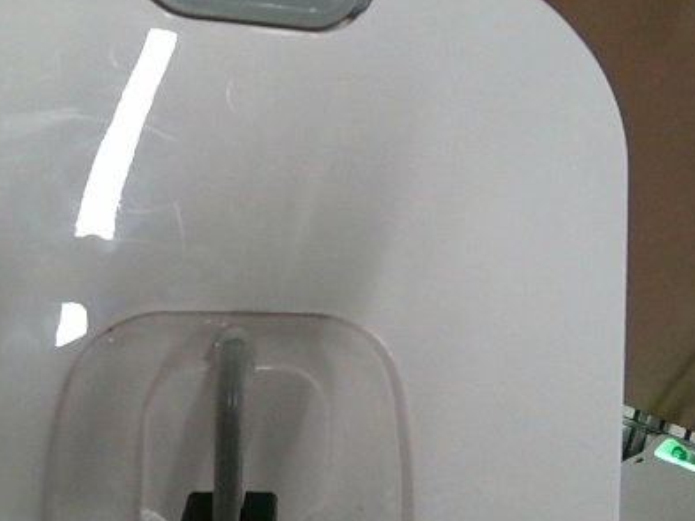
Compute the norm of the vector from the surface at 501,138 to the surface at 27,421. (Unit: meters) About 0.145 m apart.
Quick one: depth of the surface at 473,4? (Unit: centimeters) About 18.1 cm.
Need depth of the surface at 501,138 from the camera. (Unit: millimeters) I'd say 191 mm.
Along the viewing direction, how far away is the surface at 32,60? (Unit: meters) Roughly 0.155 m.
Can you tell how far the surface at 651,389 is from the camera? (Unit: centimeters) The camera is 72.3 cm from the surface at 651,389.
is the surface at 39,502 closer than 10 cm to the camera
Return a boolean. false
